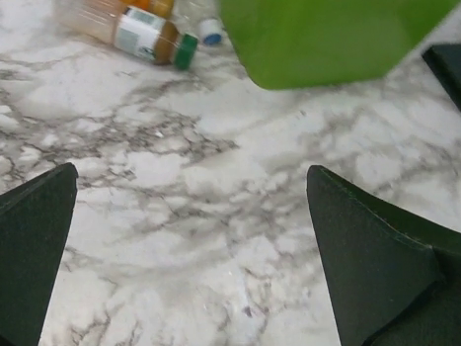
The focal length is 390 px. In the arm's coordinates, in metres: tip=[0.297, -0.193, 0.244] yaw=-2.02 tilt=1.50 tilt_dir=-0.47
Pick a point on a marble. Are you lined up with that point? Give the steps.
Marble: at (191, 259)
Spot straight below the gripper: (139, 300)
Error right in the image ≈ 0.043 m
Error up in the image ≈ 0.037 m
Image right, in the arm's axes = (cos(yaw), sin(yaw)) = (cos(-2.02), sin(-2.02)) = (-0.434, -0.901)
Image up, in the arm's axes = (-sin(yaw), cos(yaw)) = (0.901, -0.434)
Move = error right * image right + error up * image up = 0.043 * (-0.434, -0.901) + 0.037 * (0.901, -0.434) = (0.015, -0.055) m
Target = tip + move = (0.297, -0.193) + (0.015, -0.055) = (0.312, -0.248) m
Length of the move = sqrt(0.015^2 + (-0.055)^2) = 0.057 m
Lined up (within 0.02 m)? 0.057 >= 0.02, so no
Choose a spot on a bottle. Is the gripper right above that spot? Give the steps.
Bottle: at (133, 31)
Spot straight below the gripper: (139, 300)
Error right in the image ≈ -0.039 m
Error up in the image ≈ 0.270 m
Image right, in the arm's axes = (cos(yaw), sin(yaw)) = (cos(-2.02), sin(-2.02)) = (-0.434, -0.901)
Image up, in the arm's axes = (-sin(yaw), cos(yaw)) = (0.901, -0.434)
Move = error right * image right + error up * image up = -0.039 * (-0.434, -0.901) + 0.270 * (0.901, -0.434) = (0.260, -0.082) m
Target = tip + move = (0.297, -0.193) + (0.260, -0.082) = (0.557, -0.275) m
Length of the move = sqrt(0.260^2 + (-0.082)^2) = 0.273 m
Lined up (within 0.02 m)? 0.273 >= 0.02, so no
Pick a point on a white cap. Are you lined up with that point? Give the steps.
White cap: at (210, 27)
Spot straight below the gripper: (139, 300)
Error right in the image ≈ 0.053 m
Error up in the image ≈ 0.318 m
Image right, in the arm's axes = (cos(yaw), sin(yaw)) = (cos(-2.02), sin(-2.02)) = (-0.434, -0.901)
Image up, in the arm's axes = (-sin(yaw), cos(yaw)) = (0.901, -0.434)
Move = error right * image right + error up * image up = 0.053 * (-0.434, -0.901) + 0.318 * (0.901, -0.434) = (0.264, -0.186) m
Target = tip + move = (0.297, -0.193) + (0.264, -0.186) = (0.561, -0.379) m
Length of the move = sqrt(0.264^2 + (-0.186)^2) = 0.323 m
Lined up (within 0.02 m)? 0.323 >= 0.02, so no
